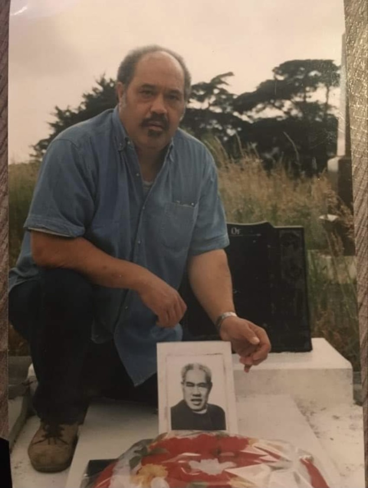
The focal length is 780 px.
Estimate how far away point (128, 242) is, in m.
1.801
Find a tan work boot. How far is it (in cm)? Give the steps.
Location: (53, 447)
Edges: (36, 469), (77, 422)
Size in the image = √((77 − 36)² + (469 − 422)²) = 62 px
Real size ≈ 14.3 cm
Depth = focal length × real size ÷ size in the image = 780 × 14.3 ÷ 62 = 179.9 cm
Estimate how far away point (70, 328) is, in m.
1.809
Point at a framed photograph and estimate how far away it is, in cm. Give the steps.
Location: (196, 386)
Edges: (187, 341), (205, 429)
Size in the image = √((205 − 187)² + (429 − 341)²) = 90 px
Real size ≈ 20.6 cm
Depth = focal length × real size ÷ size in the image = 780 × 20.6 ÷ 90 = 178.5 cm
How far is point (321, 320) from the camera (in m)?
1.844
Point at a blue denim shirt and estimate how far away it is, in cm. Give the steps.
Location: (126, 222)
Edges: (104, 111), (153, 373)
Size in the image = √((153 − 104)² + (373 − 111)²) = 267 px
Real size ≈ 61.9 cm
Depth = focal length × real size ÷ size in the image = 780 × 61.9 ÷ 267 = 180.8 cm
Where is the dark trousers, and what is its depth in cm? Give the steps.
Location: (69, 348)
Edges: (33, 280), (95, 395)
Size in the image = √((95 − 33)² + (395 − 280)²) = 131 px
Real size ≈ 30.1 cm
Depth = focal length × real size ÷ size in the image = 780 × 30.1 ÷ 131 = 179.2 cm
